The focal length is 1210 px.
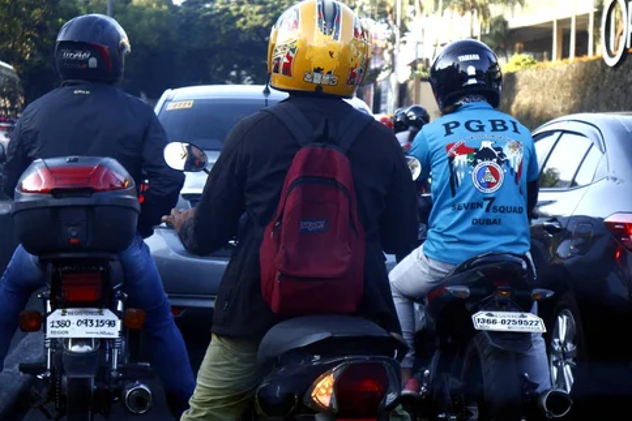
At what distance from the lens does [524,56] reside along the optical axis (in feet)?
167

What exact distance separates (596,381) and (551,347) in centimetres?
51

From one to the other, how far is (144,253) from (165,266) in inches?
76.3

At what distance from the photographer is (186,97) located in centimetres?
858

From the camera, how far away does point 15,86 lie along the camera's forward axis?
70.2 ft

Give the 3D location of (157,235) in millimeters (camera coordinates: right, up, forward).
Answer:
(-909, -142, 6903)

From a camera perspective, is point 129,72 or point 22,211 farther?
point 129,72

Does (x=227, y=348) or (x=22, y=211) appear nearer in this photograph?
(x=227, y=348)

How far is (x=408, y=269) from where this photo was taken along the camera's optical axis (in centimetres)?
491

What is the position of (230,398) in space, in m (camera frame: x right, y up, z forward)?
(-0.24, -0.53, 3.39)

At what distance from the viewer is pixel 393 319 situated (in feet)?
10.9

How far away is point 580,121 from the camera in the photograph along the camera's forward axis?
6754 millimetres

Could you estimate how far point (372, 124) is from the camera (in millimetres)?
3412

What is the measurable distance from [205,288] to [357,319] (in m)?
3.68

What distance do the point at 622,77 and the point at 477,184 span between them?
3062 cm

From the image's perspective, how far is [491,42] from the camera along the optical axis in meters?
60.0

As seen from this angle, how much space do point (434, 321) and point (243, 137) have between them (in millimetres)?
1587

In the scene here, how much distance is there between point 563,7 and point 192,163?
5090cm

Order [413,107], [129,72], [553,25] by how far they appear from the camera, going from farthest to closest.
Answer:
[129,72] → [553,25] → [413,107]

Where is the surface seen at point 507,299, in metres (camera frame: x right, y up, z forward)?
(0.68, -0.32, 4.31)

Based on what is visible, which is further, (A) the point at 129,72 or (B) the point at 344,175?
(A) the point at 129,72

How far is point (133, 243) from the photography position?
477cm

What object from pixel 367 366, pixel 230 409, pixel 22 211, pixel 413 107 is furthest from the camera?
pixel 413 107
